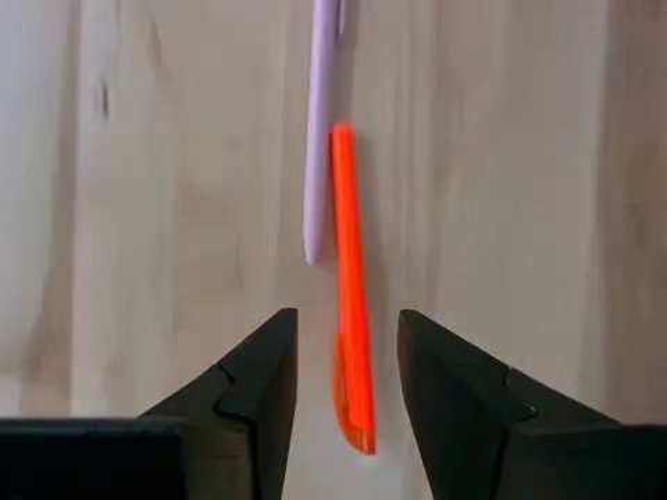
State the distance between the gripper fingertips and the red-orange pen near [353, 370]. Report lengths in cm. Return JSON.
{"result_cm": 7.4}
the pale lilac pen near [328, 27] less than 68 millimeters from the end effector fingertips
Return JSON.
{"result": false}
